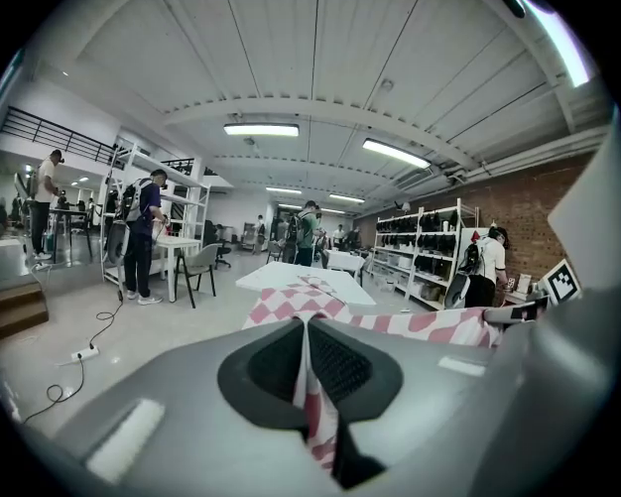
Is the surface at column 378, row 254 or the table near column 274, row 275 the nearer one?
the table near column 274, row 275

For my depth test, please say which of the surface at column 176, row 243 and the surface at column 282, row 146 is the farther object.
the surface at column 282, row 146

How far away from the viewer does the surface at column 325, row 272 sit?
1.2 m

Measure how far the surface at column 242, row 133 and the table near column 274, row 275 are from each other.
2.4 m

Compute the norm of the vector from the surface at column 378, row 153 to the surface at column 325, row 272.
2.9 m

